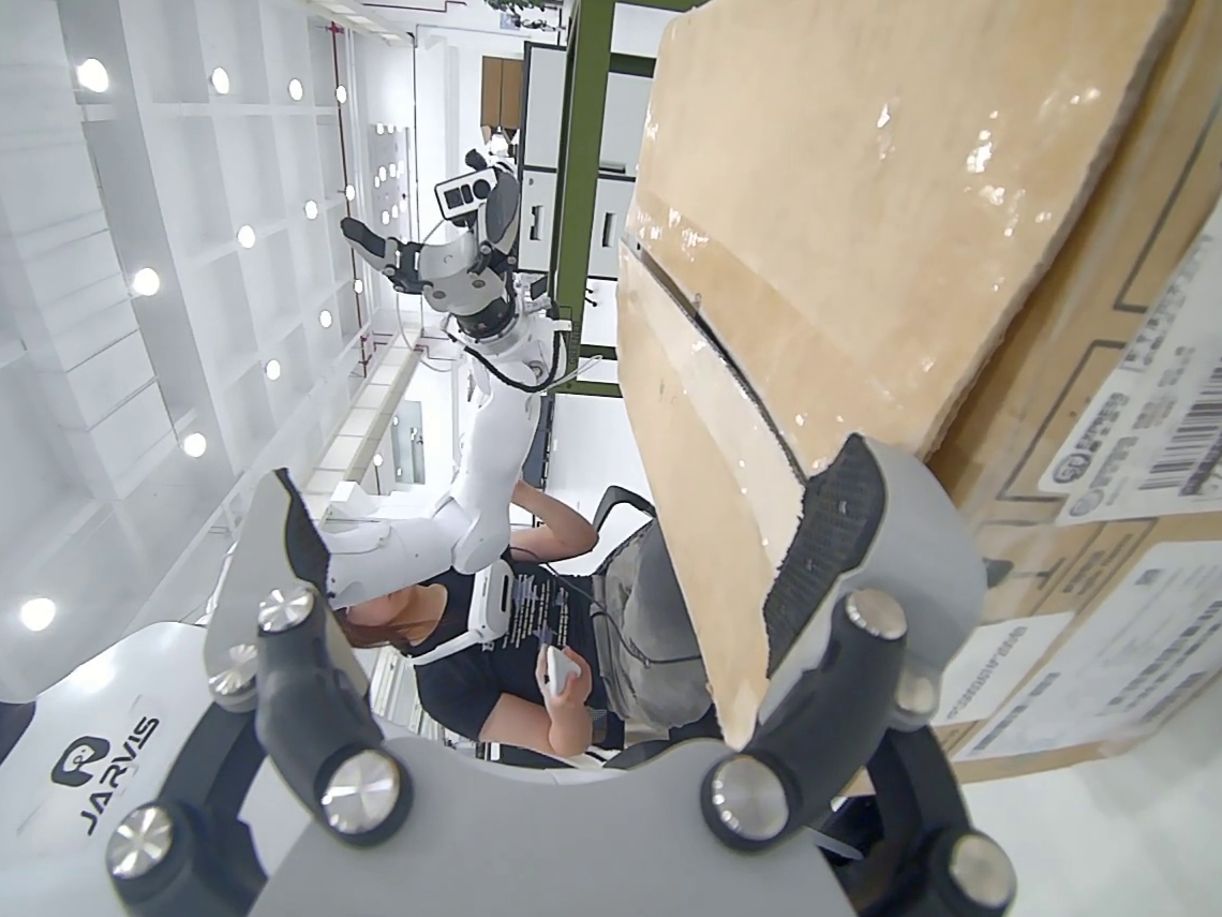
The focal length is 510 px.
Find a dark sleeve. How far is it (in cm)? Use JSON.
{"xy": [458, 693], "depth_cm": 86.9}
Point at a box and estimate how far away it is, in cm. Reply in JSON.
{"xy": [943, 249], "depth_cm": 8.4}
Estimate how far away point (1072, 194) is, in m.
0.06
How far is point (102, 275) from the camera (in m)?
4.01
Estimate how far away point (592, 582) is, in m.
0.99
